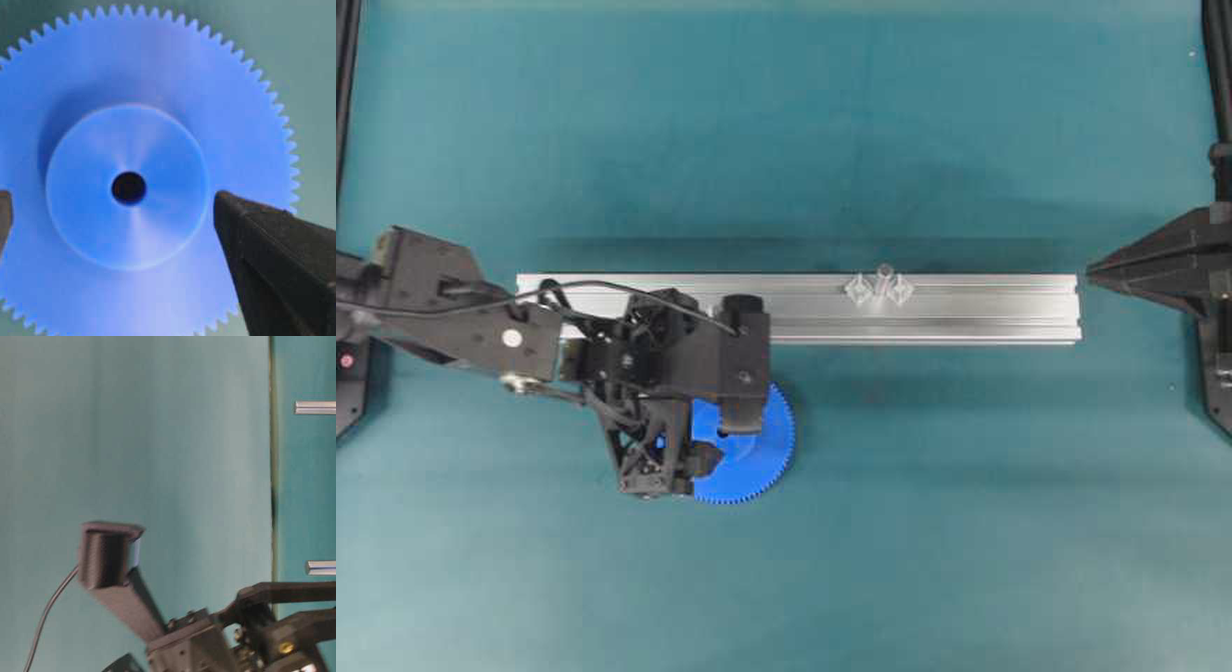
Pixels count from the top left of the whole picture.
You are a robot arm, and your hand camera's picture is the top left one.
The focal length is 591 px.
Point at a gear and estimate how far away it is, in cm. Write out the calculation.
Location: (124, 179)
Endpoints: (35, 328), (201, 29)
Span in the image = sqrt((201 - 35)**2 + (328 - 29)**2) = 342 px
Physical span ~ 11.5 cm
Distance from the camera = focal length * physical span / span in the image = 591 * 11.5 / 342 = 19.9 cm
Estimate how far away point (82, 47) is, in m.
0.20
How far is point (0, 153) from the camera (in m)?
0.20
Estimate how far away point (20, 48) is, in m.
0.20
